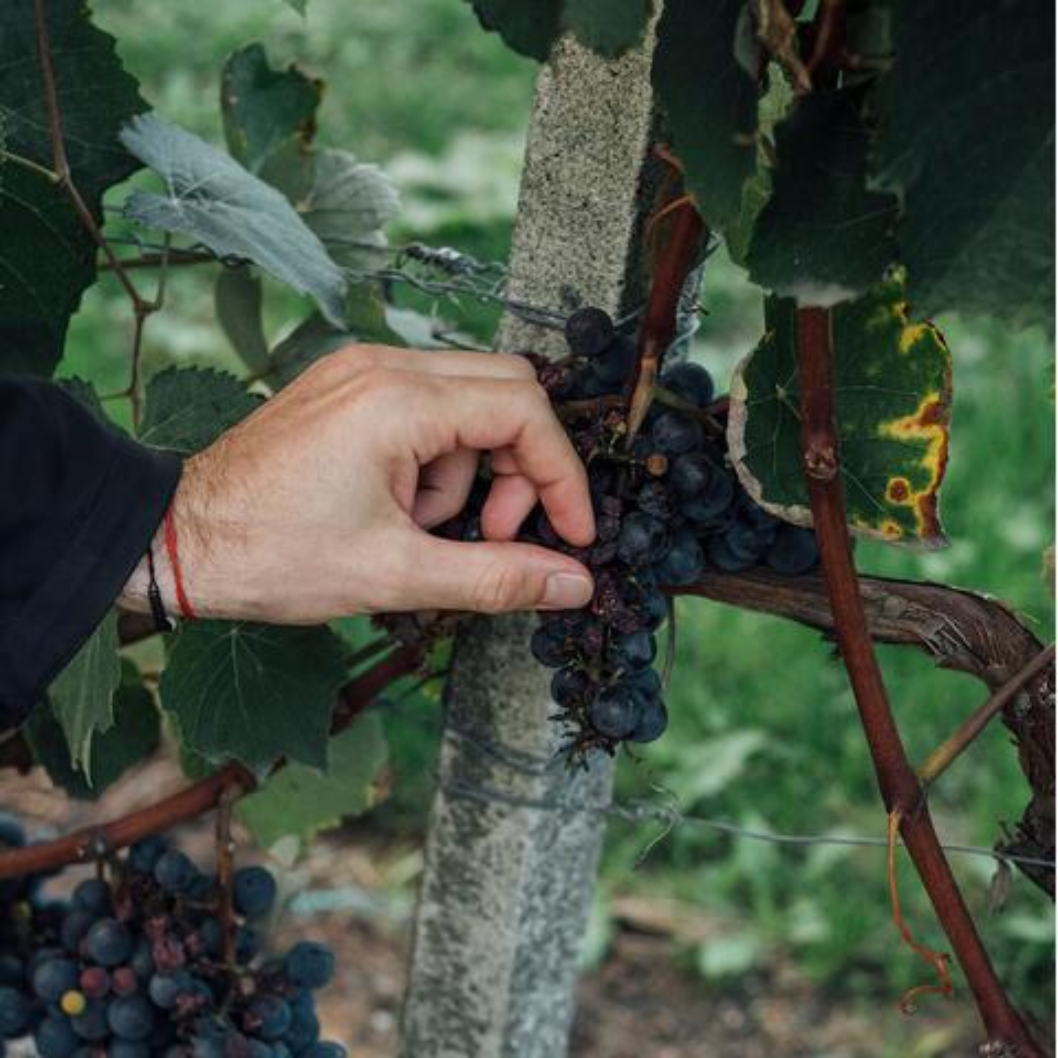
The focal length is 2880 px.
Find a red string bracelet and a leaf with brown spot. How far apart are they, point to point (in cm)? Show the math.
Red string bracelet: at (177, 567), depth ≈ 122.4 cm
Leaf with brown spot: at (867, 417), depth ≈ 116.7 cm
Difference in the image plane ≈ 29.4 cm
Depth difference = 122.4 - 116.7 = 5.7 cm
Straight-line distance = sqrt(difference in the image plane^2 + depth difference^2) = sqrt(29.4^2 + 5.7^2) = 29.9 cm
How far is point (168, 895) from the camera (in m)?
1.386
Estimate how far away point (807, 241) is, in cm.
103.6
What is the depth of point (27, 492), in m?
1.175
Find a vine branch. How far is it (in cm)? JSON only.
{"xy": [871, 679], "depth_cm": 114.2}
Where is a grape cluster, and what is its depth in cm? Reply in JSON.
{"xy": [642, 530], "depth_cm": 116.3}
